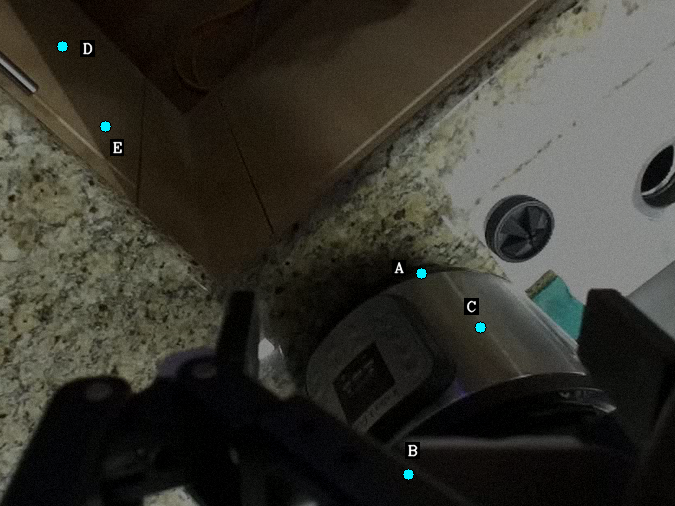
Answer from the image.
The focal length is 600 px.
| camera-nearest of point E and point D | point E |
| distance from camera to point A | 49.6 centimetres |
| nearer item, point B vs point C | point B |
